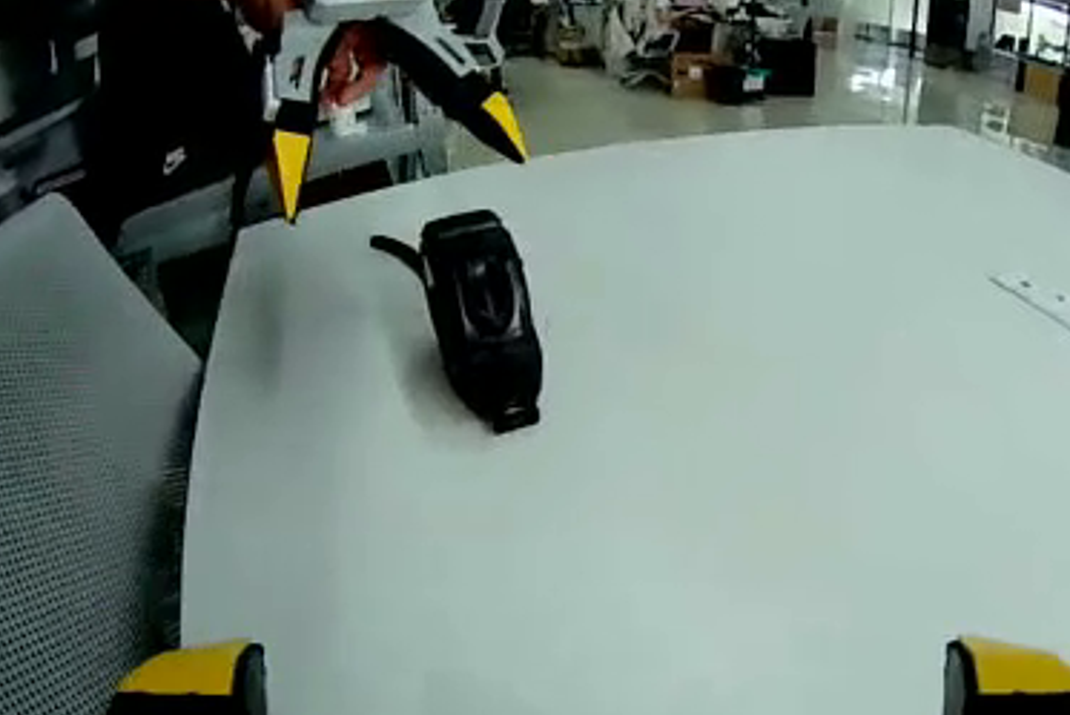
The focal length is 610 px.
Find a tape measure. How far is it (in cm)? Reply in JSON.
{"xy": [480, 311], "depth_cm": 27.6}
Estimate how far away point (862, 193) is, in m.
0.584
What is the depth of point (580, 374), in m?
0.330
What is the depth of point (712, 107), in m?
4.316
